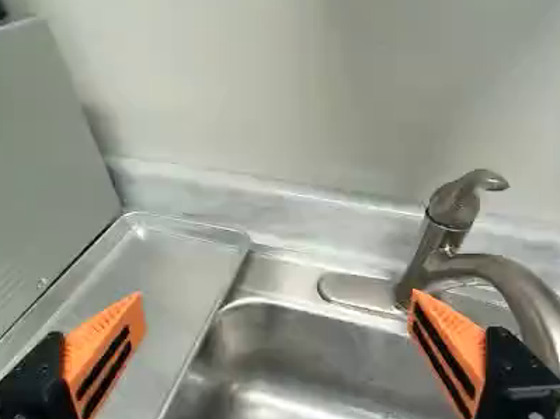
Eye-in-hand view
the depth at the spot at (476, 90)?
A) 0.228 m B) 0.360 m
-> B
Work out how far the spot at (288, 189) is from the camera's viewpoint.
A) 1.251 m B) 0.782 m C) 0.489 m D) 0.306 m
-> C
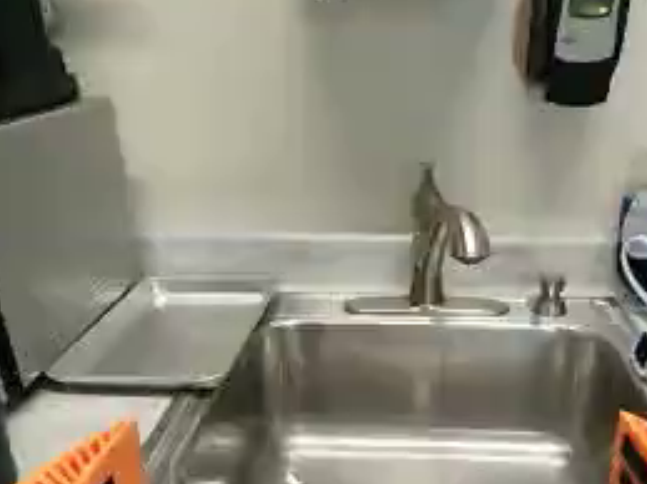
the depth at the spot at (103, 8)?
A) 0.445 m B) 0.895 m
-> B
Work out how far the spot at (340, 8) is from the camera's viewpoint.
A) 1.541 m B) 2.792 m C) 0.850 m
-> C
